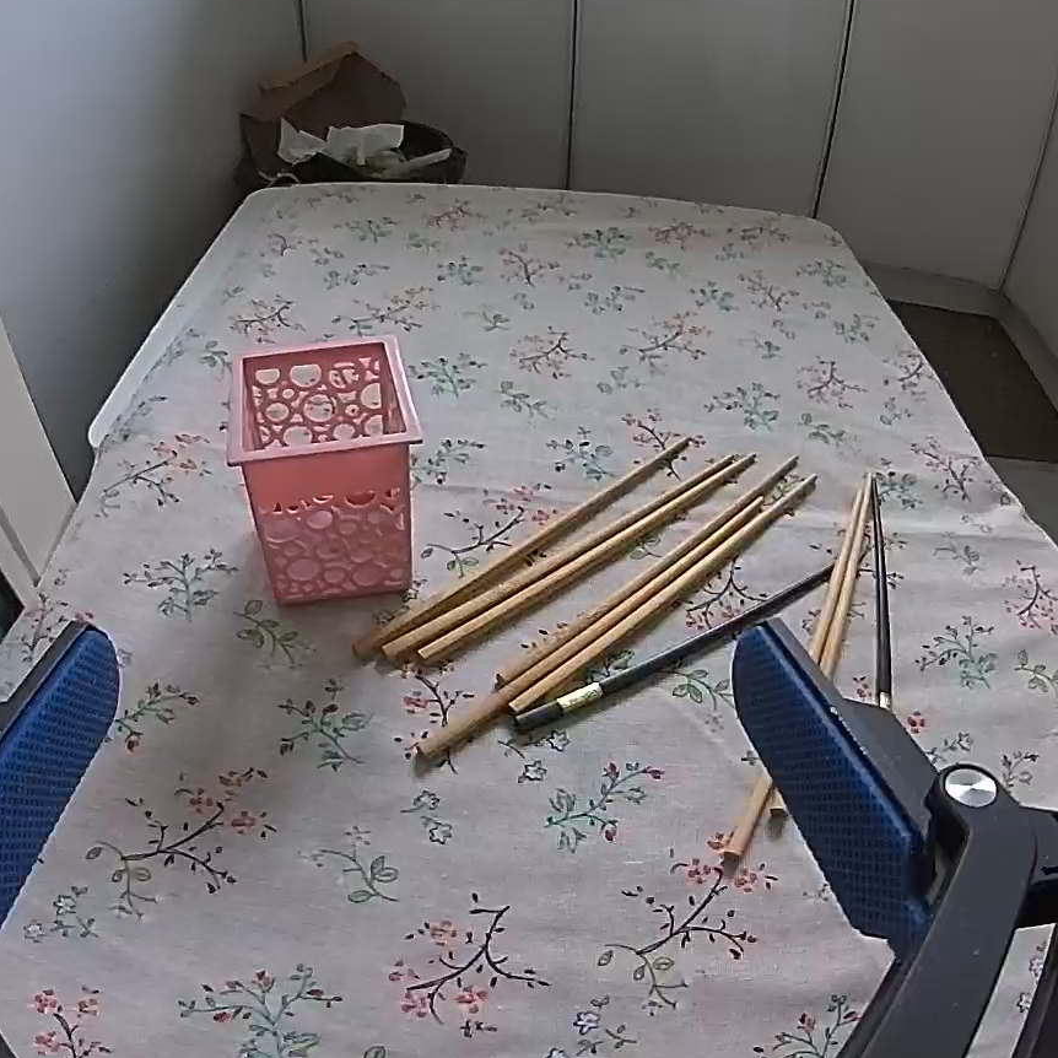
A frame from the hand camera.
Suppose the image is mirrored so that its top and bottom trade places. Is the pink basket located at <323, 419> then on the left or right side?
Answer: Left
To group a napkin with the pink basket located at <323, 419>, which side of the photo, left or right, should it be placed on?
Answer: Left
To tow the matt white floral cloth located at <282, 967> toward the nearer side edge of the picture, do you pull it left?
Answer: Yes
